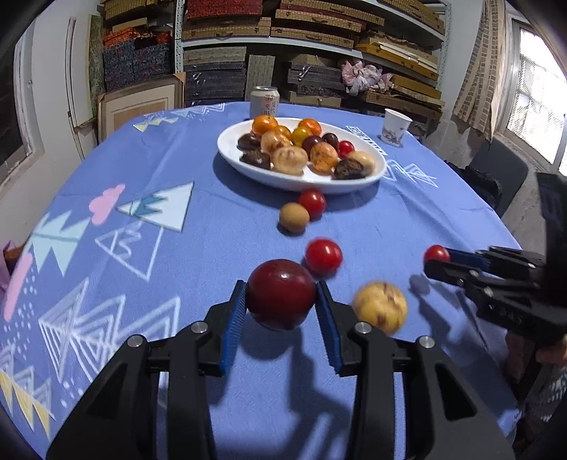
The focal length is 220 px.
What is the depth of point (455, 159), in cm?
121.1
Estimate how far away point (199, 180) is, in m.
0.27
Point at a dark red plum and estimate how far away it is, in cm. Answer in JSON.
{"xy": [281, 294], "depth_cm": 10.2}
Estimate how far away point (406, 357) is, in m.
0.06
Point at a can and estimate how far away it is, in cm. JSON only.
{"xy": [265, 102], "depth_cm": 40.6}
